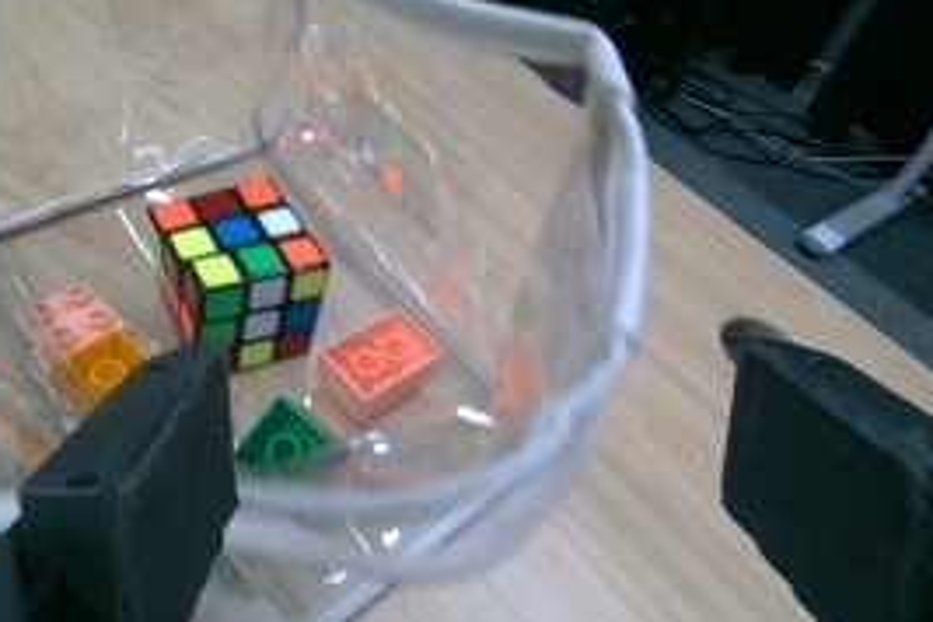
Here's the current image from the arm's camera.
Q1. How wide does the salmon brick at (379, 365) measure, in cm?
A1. I'd say 3.7 centimeters.

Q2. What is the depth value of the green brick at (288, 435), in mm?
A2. Roughly 295 millimeters.

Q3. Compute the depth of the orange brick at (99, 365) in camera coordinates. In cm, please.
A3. Maybe 29.7 centimeters.

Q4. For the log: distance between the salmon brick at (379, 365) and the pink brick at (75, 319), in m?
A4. Around 0.126 meters.

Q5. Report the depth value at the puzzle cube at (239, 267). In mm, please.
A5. Maybe 297 millimeters.

